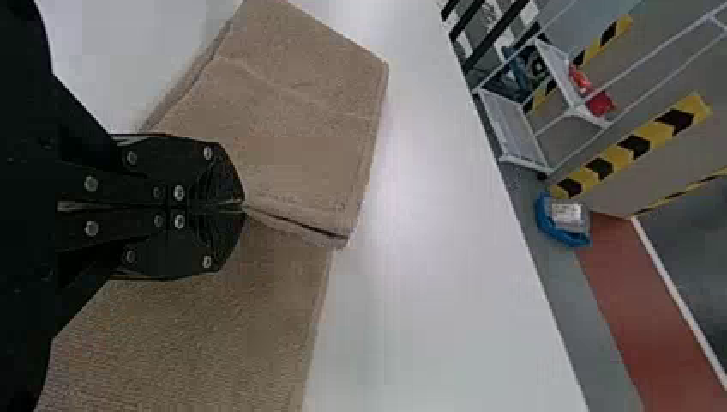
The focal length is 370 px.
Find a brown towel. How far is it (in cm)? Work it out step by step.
Pixel: (278, 95)
Edge pixels: (200, 60), (368, 172)
Apparent size = √((368 − 200)² + (172 − 60)²) = 202 px
True size ≈ 18.3 cm
Depth = focal length × true size ÷ apparent size = 370 × 18.3 ÷ 202 = 33.5 cm
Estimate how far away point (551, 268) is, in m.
1.824
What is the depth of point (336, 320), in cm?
27.7
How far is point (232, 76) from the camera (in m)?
0.331
